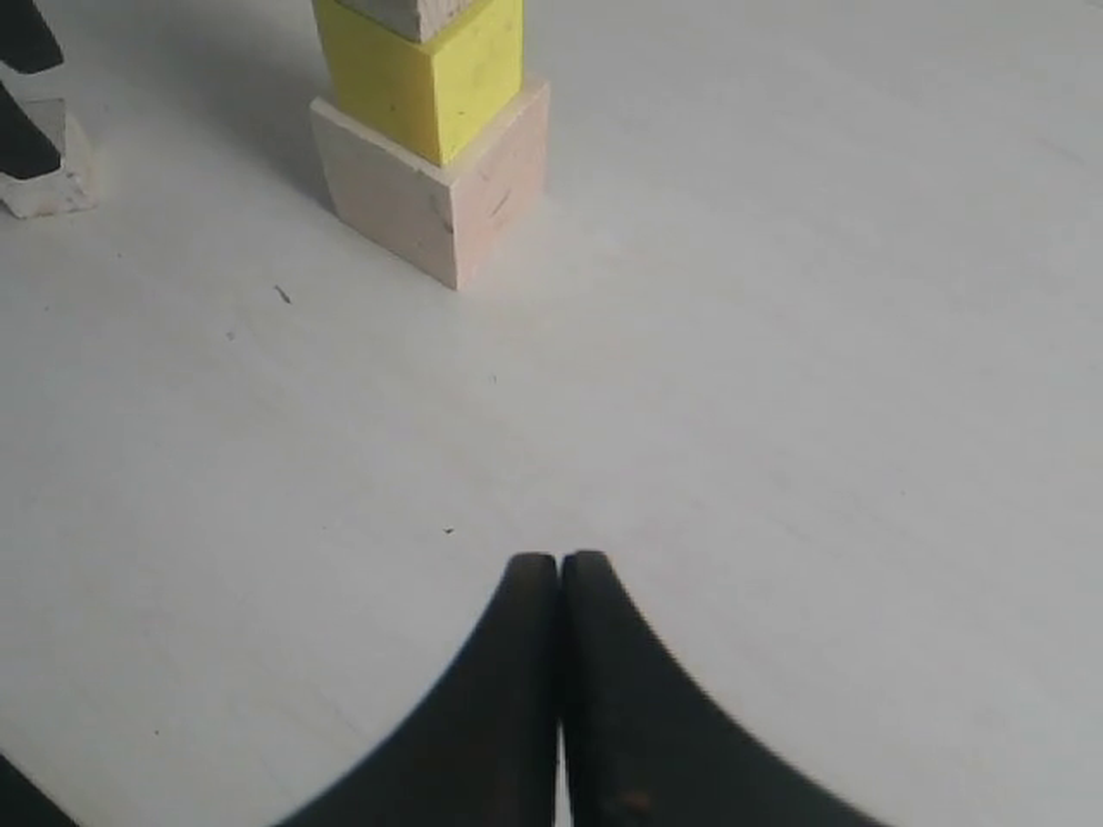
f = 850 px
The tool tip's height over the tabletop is 242 mm.
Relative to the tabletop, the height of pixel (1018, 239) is 0 mm.
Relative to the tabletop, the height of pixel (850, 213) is 0 mm.
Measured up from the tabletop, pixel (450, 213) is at 61 mm.
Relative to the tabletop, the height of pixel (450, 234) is 46 mm.
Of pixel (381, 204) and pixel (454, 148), pixel (454, 148) is higher.
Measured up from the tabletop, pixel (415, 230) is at 33 mm.
